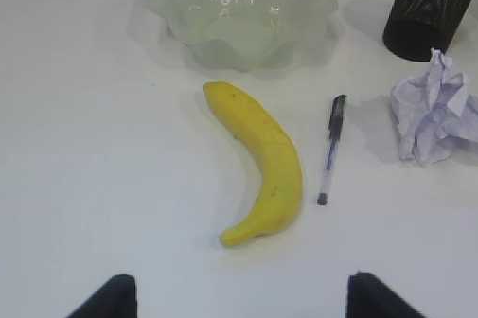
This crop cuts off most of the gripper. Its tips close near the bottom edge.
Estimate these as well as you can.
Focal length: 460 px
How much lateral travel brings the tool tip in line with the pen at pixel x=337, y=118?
104 millimeters right.

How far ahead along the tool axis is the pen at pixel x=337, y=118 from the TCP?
Approximately 377 millimeters.

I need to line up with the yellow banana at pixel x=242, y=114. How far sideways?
5 millimeters right.

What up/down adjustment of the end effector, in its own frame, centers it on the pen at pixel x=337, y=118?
37 millimeters down.

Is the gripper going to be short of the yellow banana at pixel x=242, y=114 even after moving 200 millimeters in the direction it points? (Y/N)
Y.

